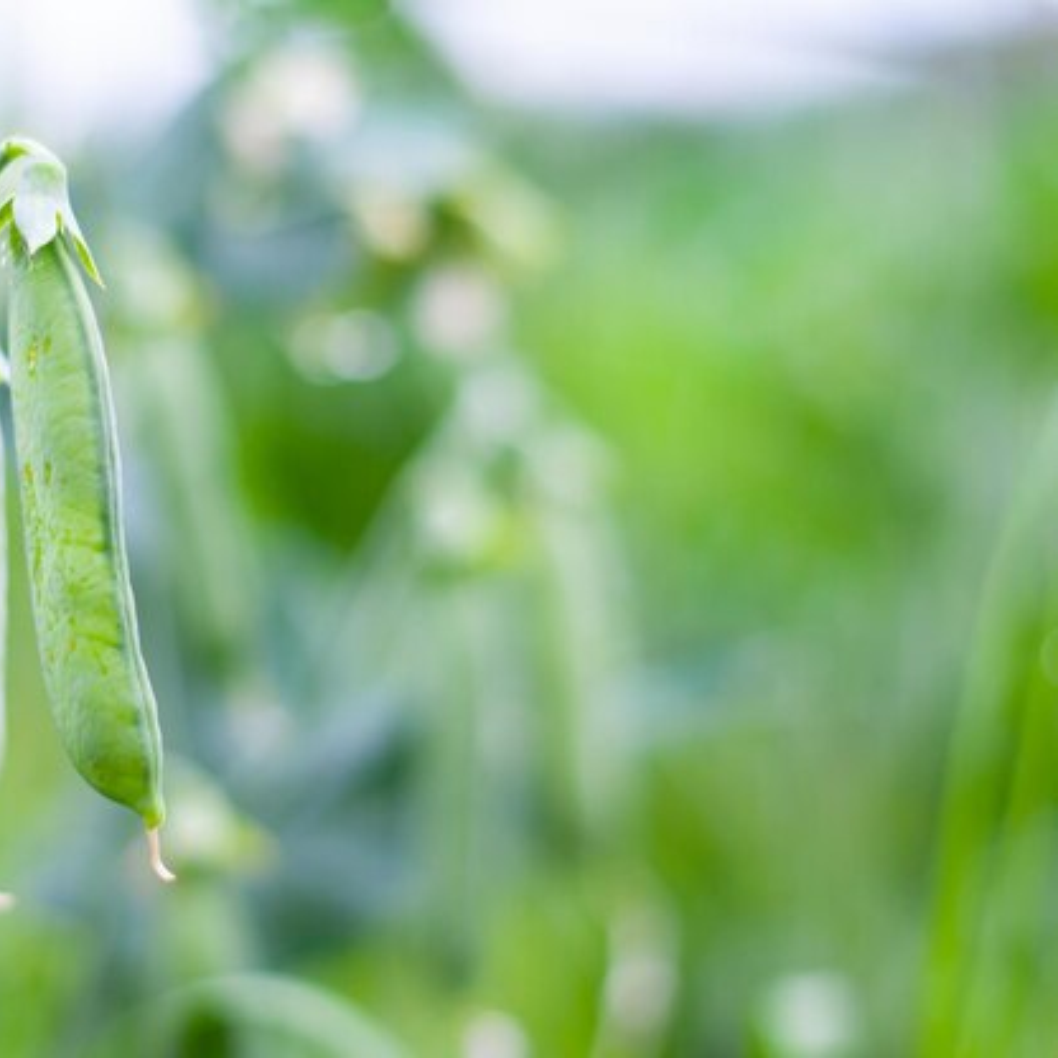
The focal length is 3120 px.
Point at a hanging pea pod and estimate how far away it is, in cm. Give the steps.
Pixel: (75, 507)
Edge pixels: (34, 161), (161, 873)
Size in the image = √((161 − 34)² + (873 − 161)²) = 723 px
Actual size ≈ 8.2 cm
Distance from the camera = focal length × actual size / size in the image = 3120 × 8.2 / 723 = 35.4 cm
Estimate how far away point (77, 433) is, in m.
0.353
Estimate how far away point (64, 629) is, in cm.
35.6
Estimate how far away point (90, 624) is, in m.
0.355
